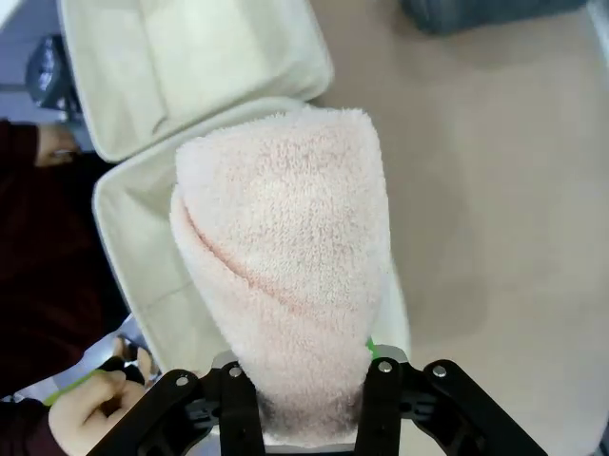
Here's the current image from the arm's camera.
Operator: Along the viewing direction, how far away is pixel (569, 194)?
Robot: about 28.3 cm
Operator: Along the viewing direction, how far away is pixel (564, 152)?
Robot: about 27.5 cm
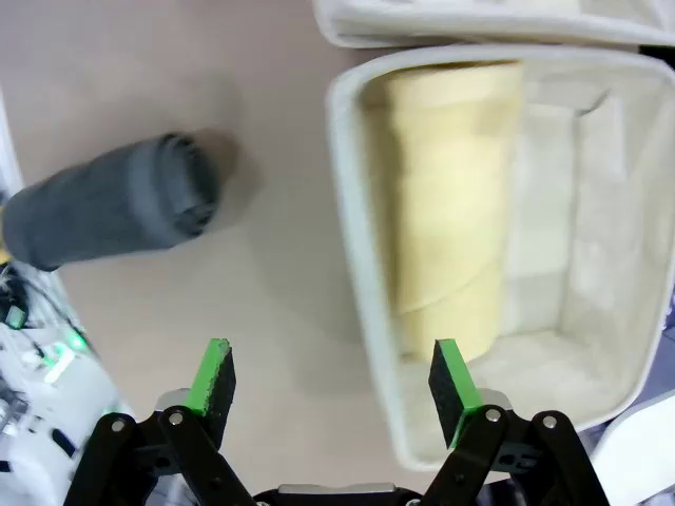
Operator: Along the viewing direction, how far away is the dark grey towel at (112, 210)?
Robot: about 22.1 cm
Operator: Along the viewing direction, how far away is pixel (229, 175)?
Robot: about 28.6 cm
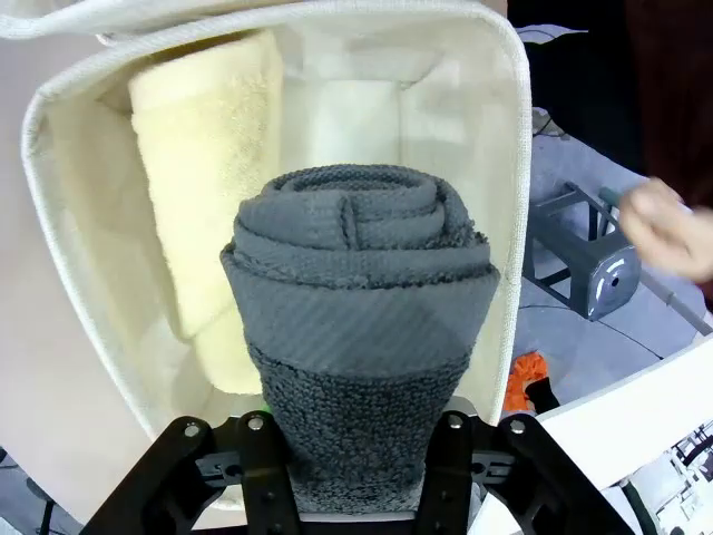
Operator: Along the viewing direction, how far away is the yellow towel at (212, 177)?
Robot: about 18.1 cm
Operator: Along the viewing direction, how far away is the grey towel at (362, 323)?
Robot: about 8.3 cm
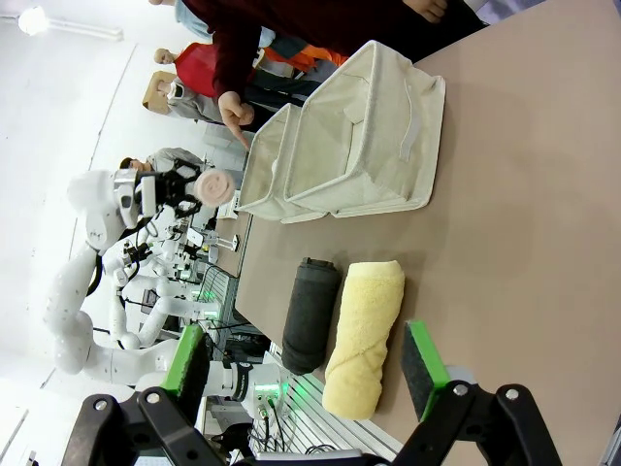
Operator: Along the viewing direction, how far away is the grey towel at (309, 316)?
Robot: about 59.5 cm
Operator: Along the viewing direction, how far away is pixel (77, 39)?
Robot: about 350.1 cm
